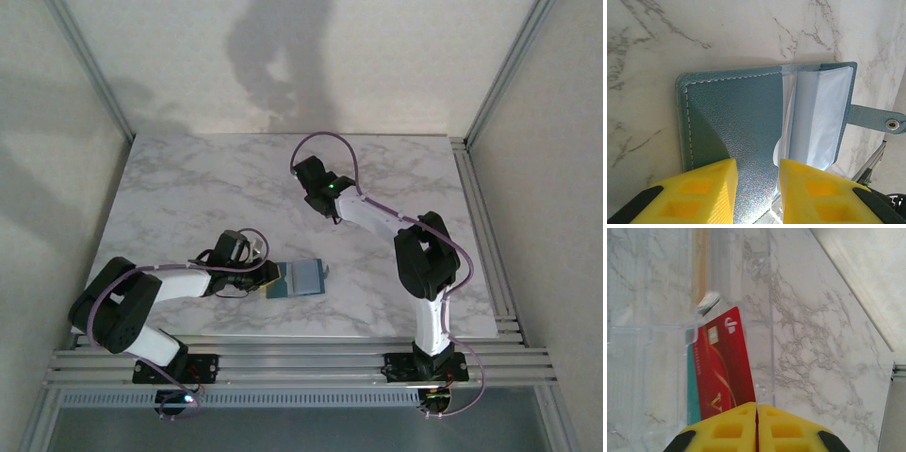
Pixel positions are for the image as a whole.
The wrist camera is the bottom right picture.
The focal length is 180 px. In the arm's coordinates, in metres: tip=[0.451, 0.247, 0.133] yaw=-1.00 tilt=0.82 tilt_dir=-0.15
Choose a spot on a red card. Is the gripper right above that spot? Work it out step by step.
Red card: at (724, 368)
Spot straight below the gripper: (691, 390)
Error right in the picture: about -0.009 m, ignoring height (the point only appears right of the landing spot because of the viewpoint)
Error up in the picture: about 0.023 m
Picture right, in the arm's axes = (cos(yaw), sin(yaw)) = (cos(-1.00), sin(-1.00)) = (0.540, -0.841)
Picture up, in the arm's axes = (-sin(yaw), cos(yaw)) = (0.841, 0.540)
Move = error right * picture right + error up * picture up = -0.009 * (0.540, -0.841) + 0.023 * (0.841, 0.540) = (0.014, 0.020) m
Goal = tip + move = (0.451, 0.247) + (0.014, 0.020) = (0.465, 0.267) m
Length of the move = sqrt(0.014^2 + 0.020^2) = 0.024 m
Lined up (within 0.02 m)? 0.024 >= 0.02, so no
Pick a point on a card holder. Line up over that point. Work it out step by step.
Card holder: at (733, 274)
Spot straight below the gripper: (691, 390)
Error right in the picture: about 0.042 m
Error up in the picture: about 0.139 m
Picture right, in the arm's axes = (cos(yaw), sin(yaw)) = (cos(-1.00), sin(-1.00)) = (0.540, -0.841)
Picture up, in the arm's axes = (-sin(yaw), cos(yaw)) = (0.841, 0.540)
Move = error right * picture right + error up * picture up = 0.042 * (0.540, -0.841) + 0.139 * (0.841, 0.540) = (0.140, 0.040) m
Goal = tip + move = (0.451, 0.247) + (0.140, 0.040) = (0.591, 0.287) m
Length of the move = sqrt(0.140^2 + 0.040^2) = 0.146 m
Lined up before the move (within 0.02 m)? 0.146 >= 0.02, so no
